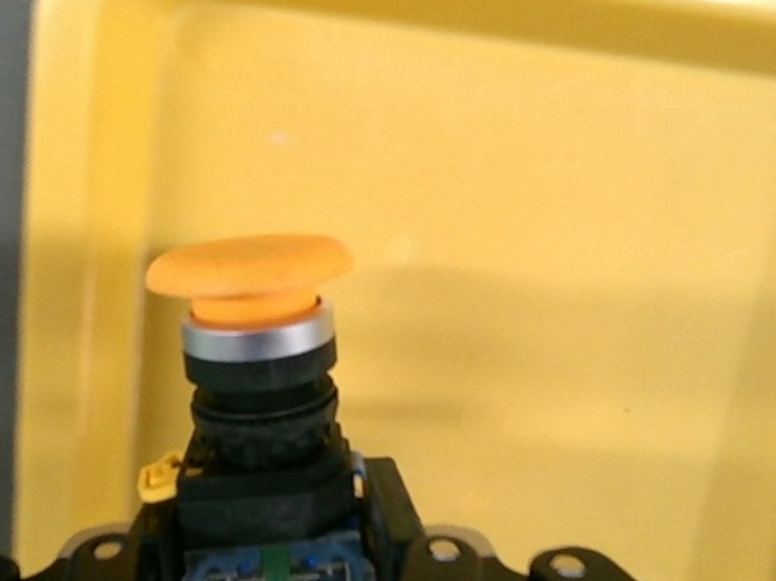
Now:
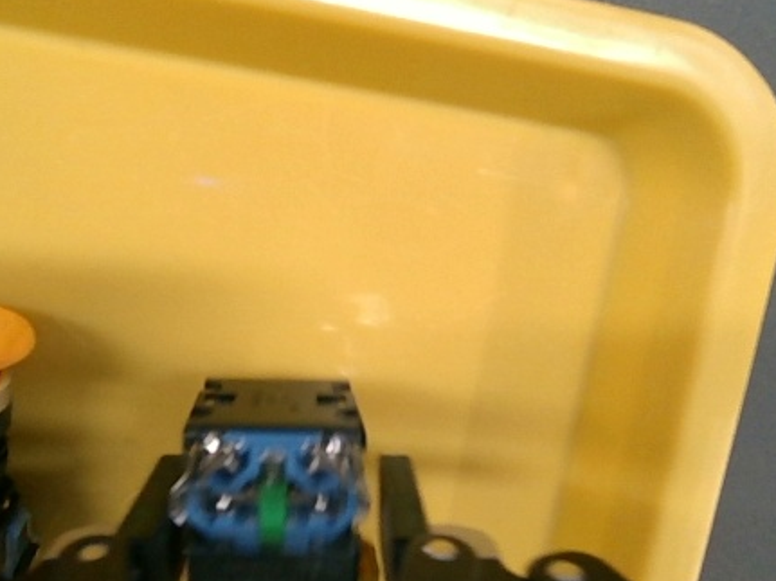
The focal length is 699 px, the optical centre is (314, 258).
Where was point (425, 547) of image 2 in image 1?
on the gripper
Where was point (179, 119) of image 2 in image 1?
[517, 95]
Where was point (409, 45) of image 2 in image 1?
[736, 28]
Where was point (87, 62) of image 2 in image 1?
[447, 51]
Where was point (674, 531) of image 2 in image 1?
out of view
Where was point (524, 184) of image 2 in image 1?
out of view
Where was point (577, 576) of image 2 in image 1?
on the gripper
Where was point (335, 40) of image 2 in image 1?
[672, 26]
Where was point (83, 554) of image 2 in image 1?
on the gripper
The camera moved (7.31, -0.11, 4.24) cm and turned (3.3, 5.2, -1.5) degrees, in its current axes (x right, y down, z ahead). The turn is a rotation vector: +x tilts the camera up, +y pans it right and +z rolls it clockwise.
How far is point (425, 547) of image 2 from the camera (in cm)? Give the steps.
In image 1: it moves with the camera, so can't triangulate
Estimated depth ≈ 11.7 cm
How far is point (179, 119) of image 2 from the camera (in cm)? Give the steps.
In image 1: (517, 95)
Lens distortion: small
Corrected for the turn = (517, 95) rotated by (-3.3, -5.2, 1.5) degrees = (451, 144)
Parallax in x = 451 − 179 = 272 px
Pixels from centre = 451 − 314 = 137 px
Depth = (focal length × move right − pixels from centre × move ahead) ÷ parallax = (699 × 7.31 − 137 × 4.24) ÷ 272 = (5109.69 − 580.88) ÷ 272 = 4528.81 ÷ 272 = 16.7 cm
